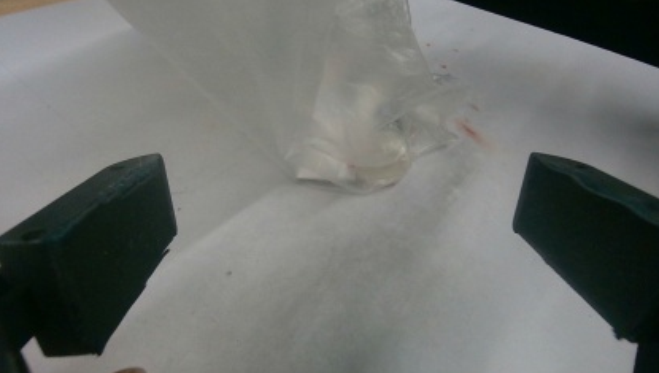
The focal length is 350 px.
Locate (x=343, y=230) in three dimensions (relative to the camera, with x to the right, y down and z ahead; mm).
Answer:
(7, 23, 178)

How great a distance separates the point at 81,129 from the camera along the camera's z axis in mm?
209

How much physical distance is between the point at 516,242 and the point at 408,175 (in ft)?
0.223

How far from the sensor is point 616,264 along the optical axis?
0.065 metres

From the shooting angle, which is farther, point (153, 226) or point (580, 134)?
point (580, 134)

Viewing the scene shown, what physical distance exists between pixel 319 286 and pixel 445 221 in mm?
78

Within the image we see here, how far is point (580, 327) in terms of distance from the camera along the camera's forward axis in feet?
0.511

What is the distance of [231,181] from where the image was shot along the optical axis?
0.193 m

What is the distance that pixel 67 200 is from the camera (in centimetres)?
6.4

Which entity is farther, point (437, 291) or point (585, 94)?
point (585, 94)

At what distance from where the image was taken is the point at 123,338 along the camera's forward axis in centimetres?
13.7

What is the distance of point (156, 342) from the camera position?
13.8 cm

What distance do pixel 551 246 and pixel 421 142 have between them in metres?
0.155

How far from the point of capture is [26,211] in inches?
6.66

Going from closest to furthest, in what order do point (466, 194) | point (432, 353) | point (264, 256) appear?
point (432, 353)
point (264, 256)
point (466, 194)

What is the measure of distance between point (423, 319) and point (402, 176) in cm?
8.4

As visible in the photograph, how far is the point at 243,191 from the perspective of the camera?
0.190 meters

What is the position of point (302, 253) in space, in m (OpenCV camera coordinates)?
(-0.013, 0.033, 0.168)

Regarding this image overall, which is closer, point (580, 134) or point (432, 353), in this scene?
point (432, 353)

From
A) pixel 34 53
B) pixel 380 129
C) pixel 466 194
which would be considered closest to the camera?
pixel 466 194

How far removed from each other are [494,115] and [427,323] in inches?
6.64

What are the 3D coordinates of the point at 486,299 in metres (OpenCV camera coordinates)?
(0.074, 0.053, 0.161)

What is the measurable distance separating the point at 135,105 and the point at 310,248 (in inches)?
6.11
